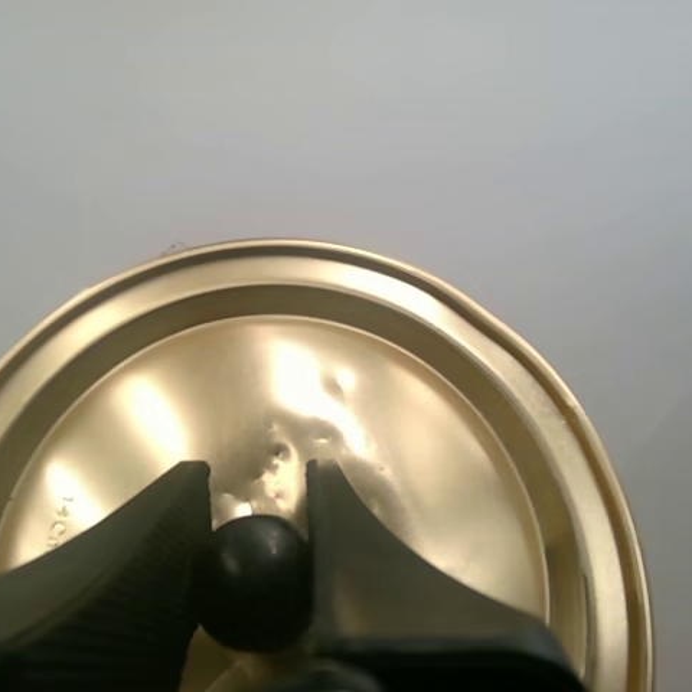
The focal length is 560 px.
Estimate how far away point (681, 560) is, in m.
0.501
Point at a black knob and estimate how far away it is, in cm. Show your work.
Pixel: (253, 573)
Edge pixels: (252, 516), (252, 650)
Span in pixels = 650 - 516 = 134 px
Real span ≈ 2.5 cm
Depth = focal length · real span / span in pixels = 560 · 2.5 / 134 = 10.4 cm
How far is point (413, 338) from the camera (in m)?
0.153
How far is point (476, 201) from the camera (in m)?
0.402
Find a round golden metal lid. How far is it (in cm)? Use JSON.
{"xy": [253, 356], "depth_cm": 15.5}
